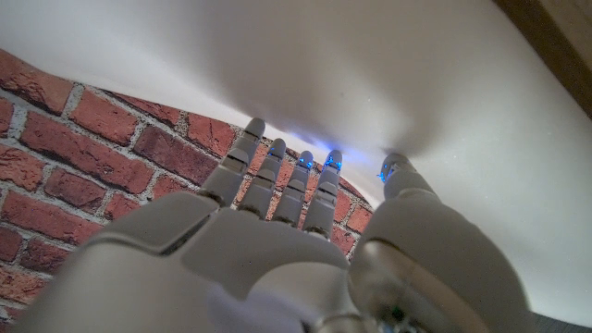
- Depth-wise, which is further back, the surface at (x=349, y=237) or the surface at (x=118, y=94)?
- the surface at (x=349, y=237)
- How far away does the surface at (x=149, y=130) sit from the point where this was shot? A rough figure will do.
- 14 inches
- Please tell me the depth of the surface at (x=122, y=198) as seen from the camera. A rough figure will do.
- 15 inches
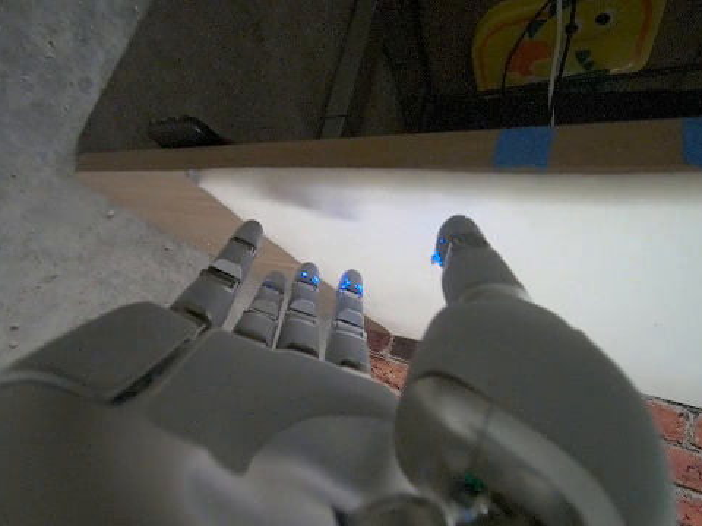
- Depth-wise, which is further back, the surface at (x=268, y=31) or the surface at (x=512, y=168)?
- the surface at (x=268, y=31)
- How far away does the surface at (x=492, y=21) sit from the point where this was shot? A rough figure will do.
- 36 inches
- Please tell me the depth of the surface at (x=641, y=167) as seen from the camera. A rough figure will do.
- 6 inches
